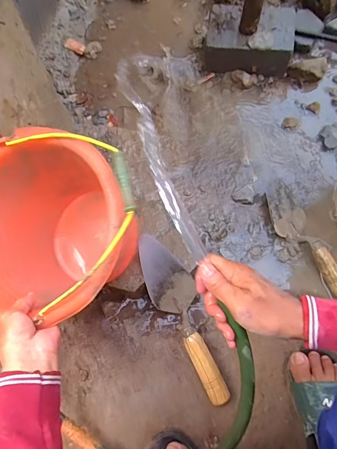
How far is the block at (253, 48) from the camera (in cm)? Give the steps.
Edge pixels: (205, 38), (294, 38)
Actual size ≈ 21.8 cm
Size in pixels = 294 - 205 = 89 px
Focal length ≈ 330 px
Distance from the camera = focal length * actual size / size in pixels = 330 * 21.8 / 89 = 80.8 cm
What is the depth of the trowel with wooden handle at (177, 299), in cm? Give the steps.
Edge pixels: (148, 235), (222, 406)
Actual size ≈ 34.6 cm
Size in pixels = sqrt((222 - 148)^2 + (406 - 235)^2) = 186 px
Distance from the camera = focal length * actual size / size in pixels = 330 * 34.6 / 186 = 61.4 cm
